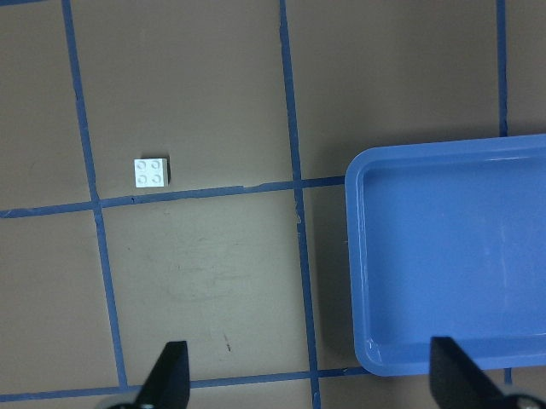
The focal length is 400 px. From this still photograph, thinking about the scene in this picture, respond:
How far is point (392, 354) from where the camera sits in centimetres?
47.4

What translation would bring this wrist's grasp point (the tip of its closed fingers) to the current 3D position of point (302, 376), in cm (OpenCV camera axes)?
(2.1, 15.5, 33.2)

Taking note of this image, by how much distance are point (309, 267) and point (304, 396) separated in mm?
167

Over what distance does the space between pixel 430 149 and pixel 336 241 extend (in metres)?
0.147

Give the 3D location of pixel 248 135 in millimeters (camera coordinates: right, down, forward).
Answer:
(-31, -83, 459)

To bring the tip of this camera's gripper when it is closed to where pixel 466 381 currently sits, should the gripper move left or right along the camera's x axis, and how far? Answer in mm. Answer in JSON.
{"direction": "right", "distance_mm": 44}

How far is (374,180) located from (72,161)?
13.99 inches

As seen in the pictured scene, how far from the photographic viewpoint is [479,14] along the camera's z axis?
0.437 metres

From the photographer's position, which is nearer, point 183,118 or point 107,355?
point 183,118

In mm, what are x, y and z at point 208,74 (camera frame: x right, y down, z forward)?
(-76, -151, 452)

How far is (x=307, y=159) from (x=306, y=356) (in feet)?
0.796

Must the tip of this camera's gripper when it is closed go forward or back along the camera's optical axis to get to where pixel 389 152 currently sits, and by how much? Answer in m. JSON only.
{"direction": "forward", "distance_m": 0.264}

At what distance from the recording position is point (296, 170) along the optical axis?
46.3 centimetres

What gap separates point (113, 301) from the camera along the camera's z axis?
48.7 centimetres

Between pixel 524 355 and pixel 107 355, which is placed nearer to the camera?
pixel 524 355

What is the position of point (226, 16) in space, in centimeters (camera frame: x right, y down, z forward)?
(-5.5, -21.3, 44.4)

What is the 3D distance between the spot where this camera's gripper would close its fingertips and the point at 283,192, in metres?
0.315

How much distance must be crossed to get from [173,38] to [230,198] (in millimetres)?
192

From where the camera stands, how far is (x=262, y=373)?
494 mm

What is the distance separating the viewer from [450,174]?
0.457m

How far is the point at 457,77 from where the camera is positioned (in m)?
0.446

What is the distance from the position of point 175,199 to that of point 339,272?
21.4 cm

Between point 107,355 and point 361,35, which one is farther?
point 107,355

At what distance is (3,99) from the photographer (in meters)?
0.459

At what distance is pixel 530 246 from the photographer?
46.5 centimetres
